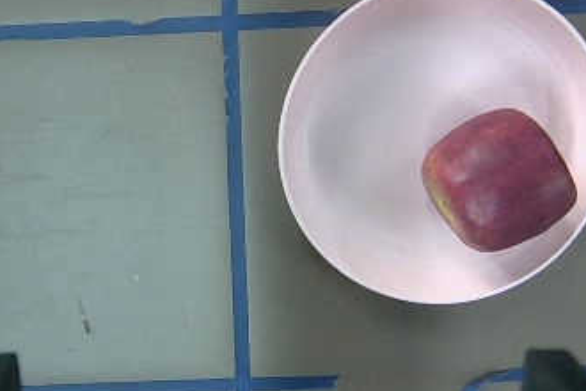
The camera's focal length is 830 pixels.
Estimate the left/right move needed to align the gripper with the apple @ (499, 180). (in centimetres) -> For the apple @ (499, 180): 13.4 cm to the right.
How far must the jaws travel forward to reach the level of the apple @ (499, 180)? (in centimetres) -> 28.1 cm ahead.
